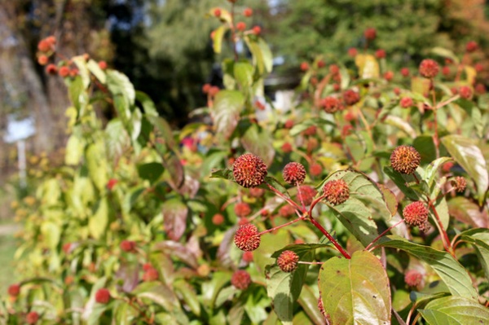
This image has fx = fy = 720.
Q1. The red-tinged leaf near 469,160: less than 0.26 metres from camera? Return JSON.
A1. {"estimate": false}

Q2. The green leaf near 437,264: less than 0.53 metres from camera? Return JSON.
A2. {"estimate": true}

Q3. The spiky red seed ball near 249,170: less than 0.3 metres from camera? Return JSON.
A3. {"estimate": false}

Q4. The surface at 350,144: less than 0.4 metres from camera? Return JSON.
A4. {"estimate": false}

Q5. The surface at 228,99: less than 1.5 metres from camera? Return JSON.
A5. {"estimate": true}

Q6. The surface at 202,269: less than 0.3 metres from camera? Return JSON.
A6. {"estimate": false}

